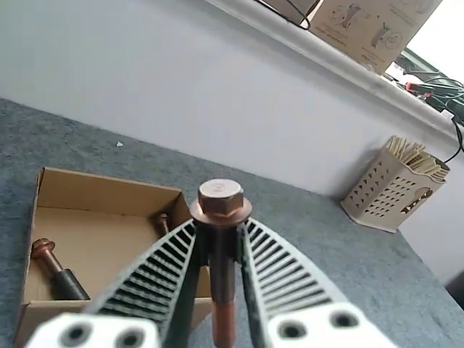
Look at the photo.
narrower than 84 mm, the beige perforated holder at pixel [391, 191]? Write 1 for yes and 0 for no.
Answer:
0
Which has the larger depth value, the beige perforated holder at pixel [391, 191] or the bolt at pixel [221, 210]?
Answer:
Farther: the beige perforated holder
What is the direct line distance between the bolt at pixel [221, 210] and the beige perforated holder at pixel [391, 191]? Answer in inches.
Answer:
That's roughly 25.2 in.
